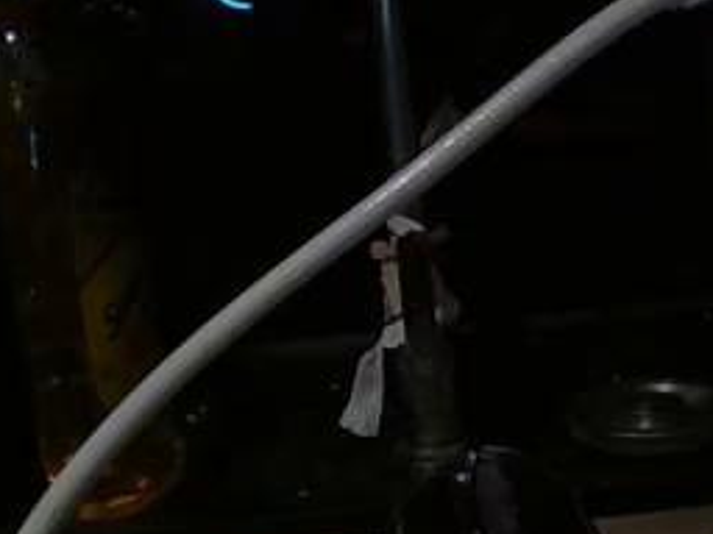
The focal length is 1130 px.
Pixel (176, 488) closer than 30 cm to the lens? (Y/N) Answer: N
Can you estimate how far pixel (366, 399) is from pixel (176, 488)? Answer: Approximately 107 mm
